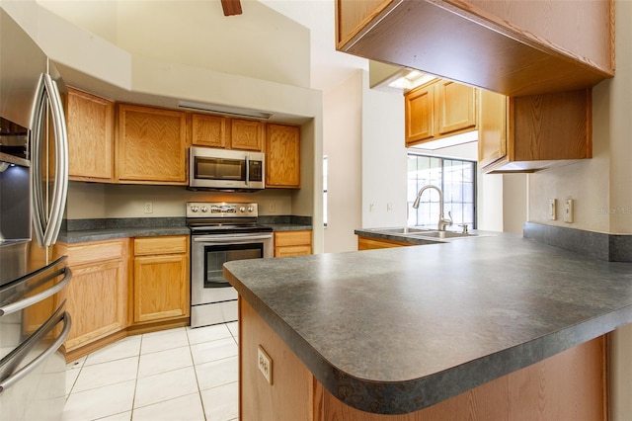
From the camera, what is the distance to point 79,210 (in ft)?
9.07

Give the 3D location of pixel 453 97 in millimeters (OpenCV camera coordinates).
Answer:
(1050, -862, 2318)

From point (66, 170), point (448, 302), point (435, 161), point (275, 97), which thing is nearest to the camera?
point (448, 302)

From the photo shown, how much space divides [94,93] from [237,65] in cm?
140

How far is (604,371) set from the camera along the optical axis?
3.14 feet

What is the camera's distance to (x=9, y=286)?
1061mm

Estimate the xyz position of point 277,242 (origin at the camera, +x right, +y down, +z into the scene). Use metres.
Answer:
(-0.41, 0.34, 3.27)

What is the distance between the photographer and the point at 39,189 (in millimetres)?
1300

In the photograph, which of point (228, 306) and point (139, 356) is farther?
point (228, 306)

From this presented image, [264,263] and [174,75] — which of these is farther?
[174,75]

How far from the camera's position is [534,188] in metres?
1.82

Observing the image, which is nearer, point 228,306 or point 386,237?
point 386,237

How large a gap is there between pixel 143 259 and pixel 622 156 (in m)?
3.10

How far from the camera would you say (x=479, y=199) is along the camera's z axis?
6.04m

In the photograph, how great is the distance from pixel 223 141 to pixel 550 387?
3197mm

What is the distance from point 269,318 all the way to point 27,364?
3.79ft

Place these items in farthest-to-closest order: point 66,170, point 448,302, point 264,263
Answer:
point 66,170 > point 264,263 > point 448,302

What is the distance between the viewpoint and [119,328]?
2539 millimetres

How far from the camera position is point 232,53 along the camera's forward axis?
10.9 feet

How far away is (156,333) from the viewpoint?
2.72 m

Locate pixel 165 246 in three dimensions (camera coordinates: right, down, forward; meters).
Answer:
(-1.36, 0.32, 2.74)

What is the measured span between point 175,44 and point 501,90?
3.02m

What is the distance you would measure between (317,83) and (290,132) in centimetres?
194
